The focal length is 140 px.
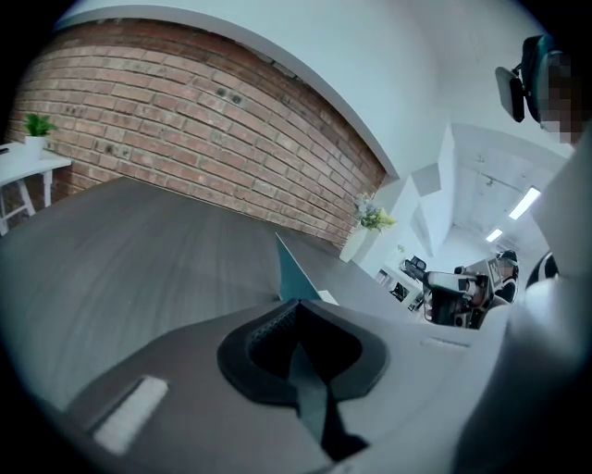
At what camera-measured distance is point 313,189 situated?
2.402ft

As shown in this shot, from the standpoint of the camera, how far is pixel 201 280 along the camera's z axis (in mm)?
207

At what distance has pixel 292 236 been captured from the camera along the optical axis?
67.2 cm

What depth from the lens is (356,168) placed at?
795mm

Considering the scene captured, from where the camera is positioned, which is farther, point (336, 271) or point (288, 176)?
point (288, 176)

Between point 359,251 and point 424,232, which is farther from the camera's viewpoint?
point 424,232

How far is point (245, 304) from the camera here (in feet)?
0.71

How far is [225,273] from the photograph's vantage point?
0.25 meters

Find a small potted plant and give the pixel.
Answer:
[38,125]

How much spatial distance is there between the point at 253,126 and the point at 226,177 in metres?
0.24

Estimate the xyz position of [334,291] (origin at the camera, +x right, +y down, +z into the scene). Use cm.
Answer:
(11.2, 16.7, 38.9)

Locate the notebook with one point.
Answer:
(298, 276)

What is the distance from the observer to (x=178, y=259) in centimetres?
21.4

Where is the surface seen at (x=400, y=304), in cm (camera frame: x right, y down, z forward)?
(47.7, 31.9, 51.4)

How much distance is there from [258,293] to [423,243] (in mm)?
3341

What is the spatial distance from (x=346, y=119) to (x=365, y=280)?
33.05 inches

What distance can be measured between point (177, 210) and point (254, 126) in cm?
43.7

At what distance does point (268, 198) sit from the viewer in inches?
25.56

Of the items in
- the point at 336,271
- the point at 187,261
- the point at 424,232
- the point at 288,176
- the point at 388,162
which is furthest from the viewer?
the point at 424,232
